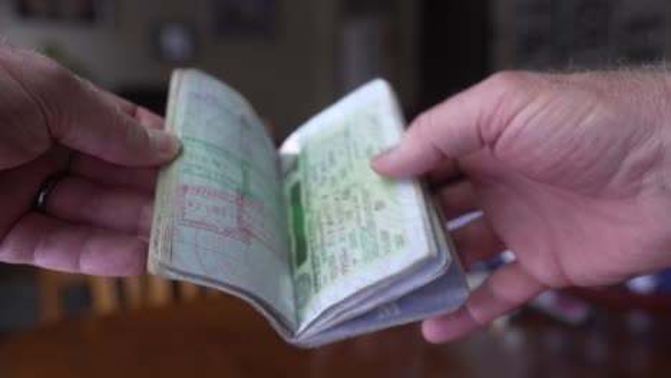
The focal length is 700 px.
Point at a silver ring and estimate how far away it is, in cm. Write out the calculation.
Location: (46, 191)
Edge pixels: (35, 209), (60, 171)
Span in the image = √((60 - 35)² + (209 - 171)²) = 45 px
True span ≈ 2.2 cm
Depth = focal length × true span / span in the image = 700 × 2.2 / 45 = 34.2 cm
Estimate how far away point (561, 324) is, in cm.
42.6
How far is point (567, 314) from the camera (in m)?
0.428
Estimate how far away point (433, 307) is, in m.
0.308
